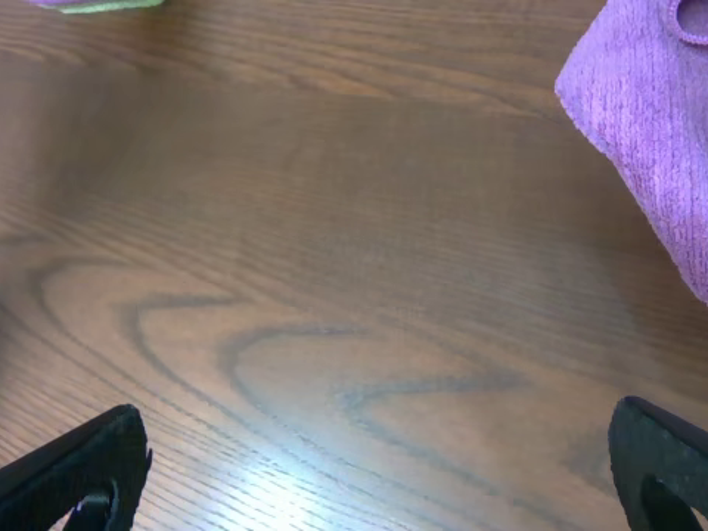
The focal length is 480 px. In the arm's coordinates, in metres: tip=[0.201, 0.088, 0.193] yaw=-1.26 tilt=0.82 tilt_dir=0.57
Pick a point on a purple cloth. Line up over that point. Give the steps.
Purple cloth: pixel (682, 102)
Spot straight below the gripper: (459, 442)
Gap right in the image: about 0.130 m
Gap up in the image: about 0.167 m
Image right, in the arm's axes = (cos(yaw), sin(yaw)) = (cos(-1.26), sin(-1.26)) = (0.306, -0.952)
Image up, in the arm's axes = (-sin(yaw), cos(yaw)) = (0.952, 0.306)
Move = gap right * image right + gap up * image up = 0.130 * (0.306, -0.952) + 0.167 * (0.952, 0.306) = (0.199, -0.073) m
Target = tip + move = (0.201, 0.088) + (0.199, -0.073) = (0.400, 0.015) m
Distance to move = sqrt(0.199^2 + (-0.073)^2) = 0.212 m
Lined up before moving (within 0.02 m)? 0.212 >= 0.02, so no
